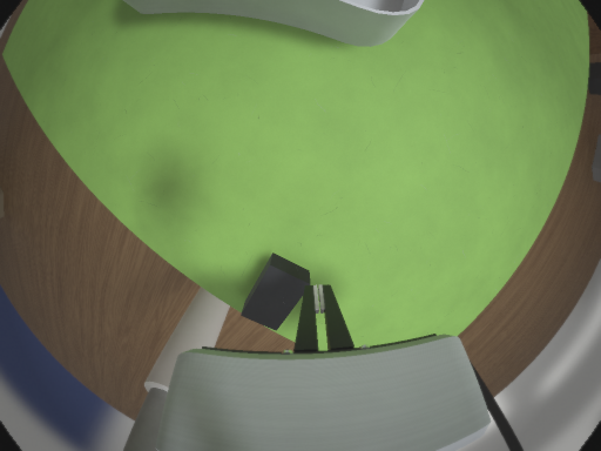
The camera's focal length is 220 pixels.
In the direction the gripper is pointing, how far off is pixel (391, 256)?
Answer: 4.2 centimeters
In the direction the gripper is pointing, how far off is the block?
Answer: 1.7 centimeters
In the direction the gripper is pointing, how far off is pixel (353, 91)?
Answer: 7.5 centimeters
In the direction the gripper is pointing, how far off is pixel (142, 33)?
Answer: 9.6 centimeters
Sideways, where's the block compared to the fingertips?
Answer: Left 2.9 centimeters
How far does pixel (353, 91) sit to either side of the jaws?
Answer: Right 2.9 centimeters
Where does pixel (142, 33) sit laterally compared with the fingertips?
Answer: Left 15.2 centimeters
